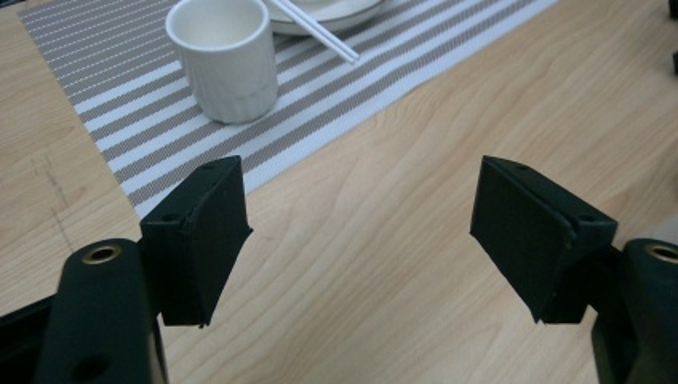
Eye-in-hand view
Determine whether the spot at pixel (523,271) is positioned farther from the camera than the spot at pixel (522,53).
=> No
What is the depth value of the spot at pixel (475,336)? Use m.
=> 0.190
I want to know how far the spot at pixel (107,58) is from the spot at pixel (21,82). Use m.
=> 0.065
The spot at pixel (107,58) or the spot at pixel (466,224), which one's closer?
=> spot at pixel (466,224)
